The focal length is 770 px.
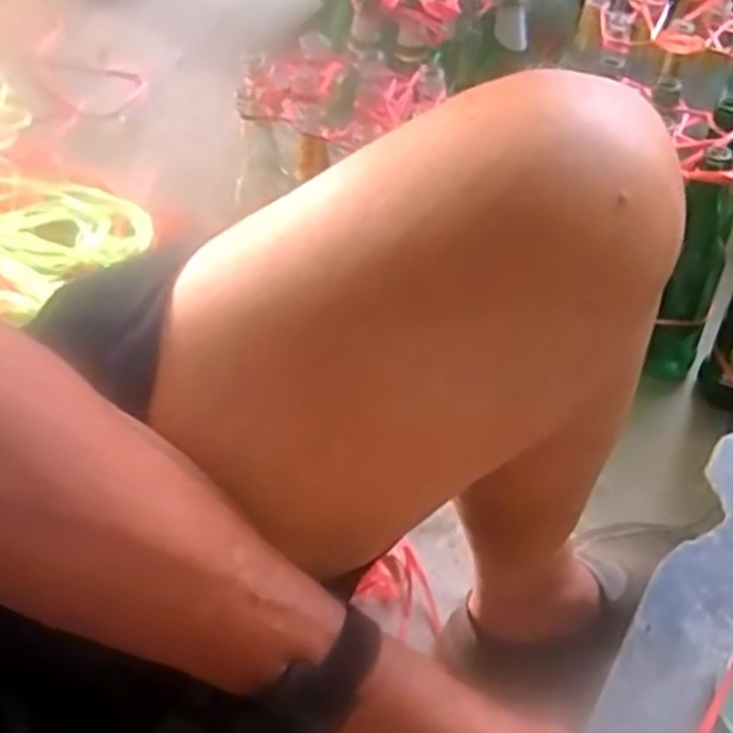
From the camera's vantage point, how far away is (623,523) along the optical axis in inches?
28.64

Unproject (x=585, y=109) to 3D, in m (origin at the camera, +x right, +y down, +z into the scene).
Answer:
(0.089, -0.102, 0.307)

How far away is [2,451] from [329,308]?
12.5cm

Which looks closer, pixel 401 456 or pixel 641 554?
pixel 401 456

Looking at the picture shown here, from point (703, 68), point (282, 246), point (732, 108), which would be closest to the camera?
point (282, 246)

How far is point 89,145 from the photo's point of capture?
129.3 centimetres

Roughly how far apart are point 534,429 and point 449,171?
13.0 centimetres

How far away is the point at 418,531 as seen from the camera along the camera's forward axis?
2.554ft

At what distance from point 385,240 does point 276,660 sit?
176 mm

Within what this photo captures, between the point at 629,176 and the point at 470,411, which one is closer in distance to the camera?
the point at 629,176

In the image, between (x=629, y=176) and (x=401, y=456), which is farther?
(x=401, y=456)

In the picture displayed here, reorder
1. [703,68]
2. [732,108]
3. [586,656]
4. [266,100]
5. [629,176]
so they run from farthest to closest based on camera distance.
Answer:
[703,68]
[266,100]
[732,108]
[586,656]
[629,176]

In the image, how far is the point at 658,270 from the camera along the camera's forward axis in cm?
30.8

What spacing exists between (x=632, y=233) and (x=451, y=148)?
0.079 meters

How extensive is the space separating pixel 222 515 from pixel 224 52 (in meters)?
1.293

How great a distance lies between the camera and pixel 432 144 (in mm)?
314

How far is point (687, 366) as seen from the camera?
0.844 meters

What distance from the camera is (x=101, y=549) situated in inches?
11.47

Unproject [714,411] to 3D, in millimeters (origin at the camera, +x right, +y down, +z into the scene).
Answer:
(384, 50, 807)

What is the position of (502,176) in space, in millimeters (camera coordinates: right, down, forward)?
(53, -72, 297)

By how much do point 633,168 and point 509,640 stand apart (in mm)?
479

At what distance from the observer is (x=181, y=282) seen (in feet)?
1.119

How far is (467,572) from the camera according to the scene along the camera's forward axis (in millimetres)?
755
